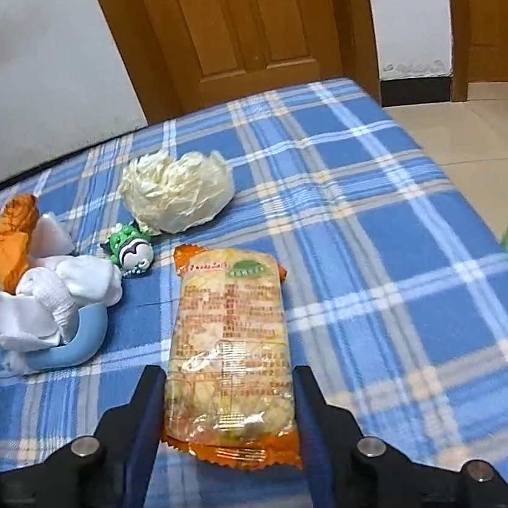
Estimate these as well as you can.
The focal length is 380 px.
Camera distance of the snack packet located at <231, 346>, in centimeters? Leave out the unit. 11.9
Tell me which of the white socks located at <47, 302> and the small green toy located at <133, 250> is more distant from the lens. small green toy
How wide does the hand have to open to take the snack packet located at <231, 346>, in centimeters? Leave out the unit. 4.0
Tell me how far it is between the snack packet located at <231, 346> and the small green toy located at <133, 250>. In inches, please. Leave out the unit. 4.6
